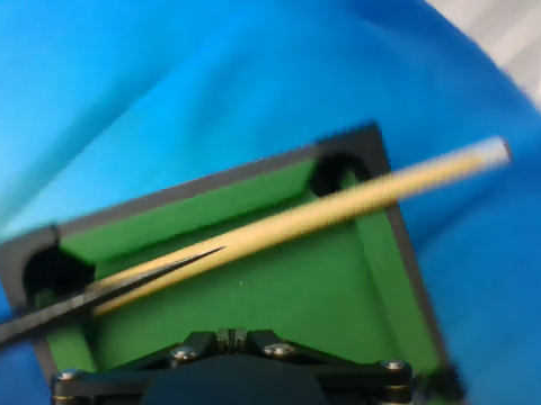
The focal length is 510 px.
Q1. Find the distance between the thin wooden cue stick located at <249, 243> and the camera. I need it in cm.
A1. 28.6

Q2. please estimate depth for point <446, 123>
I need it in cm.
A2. 38.2

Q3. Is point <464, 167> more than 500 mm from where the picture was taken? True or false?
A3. false

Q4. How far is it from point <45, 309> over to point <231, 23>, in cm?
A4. 22.5

